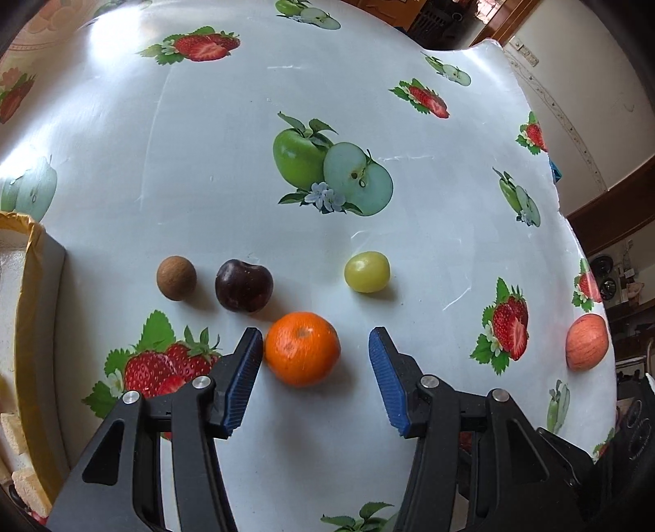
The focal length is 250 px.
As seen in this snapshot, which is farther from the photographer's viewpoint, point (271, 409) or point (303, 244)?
point (303, 244)

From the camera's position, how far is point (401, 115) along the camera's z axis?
0.679 feet

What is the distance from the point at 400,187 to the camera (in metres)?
0.182

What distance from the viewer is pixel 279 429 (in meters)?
0.114

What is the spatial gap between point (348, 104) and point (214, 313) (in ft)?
0.646

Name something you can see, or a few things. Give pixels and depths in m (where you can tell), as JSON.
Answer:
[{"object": "green grape", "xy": [367, 271], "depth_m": 0.137}, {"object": "dark cherry", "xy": [245, 285], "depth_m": 0.114}, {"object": "orange", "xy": [302, 348], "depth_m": 0.106}, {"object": "brown round fruit", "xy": [176, 278], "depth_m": 0.108}, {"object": "pink apple", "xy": [586, 343]}, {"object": "yellow-rimmed tray", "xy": [25, 287]}]

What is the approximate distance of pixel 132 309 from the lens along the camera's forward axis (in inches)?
4.38

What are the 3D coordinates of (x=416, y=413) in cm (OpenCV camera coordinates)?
(3.2, 4.6, 6.6)

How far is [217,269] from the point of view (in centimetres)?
13.0

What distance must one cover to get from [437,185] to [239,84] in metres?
0.185

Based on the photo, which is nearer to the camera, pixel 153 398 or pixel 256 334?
pixel 153 398

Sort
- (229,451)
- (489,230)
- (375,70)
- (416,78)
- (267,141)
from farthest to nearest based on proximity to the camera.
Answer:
(416,78), (375,70), (489,230), (267,141), (229,451)

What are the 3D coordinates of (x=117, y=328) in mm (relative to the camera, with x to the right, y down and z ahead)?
(-110, 33, 105)

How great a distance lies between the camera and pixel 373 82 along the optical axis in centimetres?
20.8

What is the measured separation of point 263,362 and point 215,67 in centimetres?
21.9

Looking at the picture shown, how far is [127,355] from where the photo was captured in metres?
0.103

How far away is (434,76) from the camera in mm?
268

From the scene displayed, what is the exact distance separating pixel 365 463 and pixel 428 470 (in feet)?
0.325
